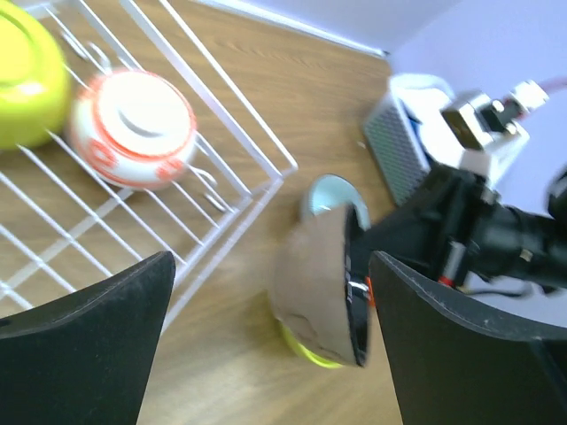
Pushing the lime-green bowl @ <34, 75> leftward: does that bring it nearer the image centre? no
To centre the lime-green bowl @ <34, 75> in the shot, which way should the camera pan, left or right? left
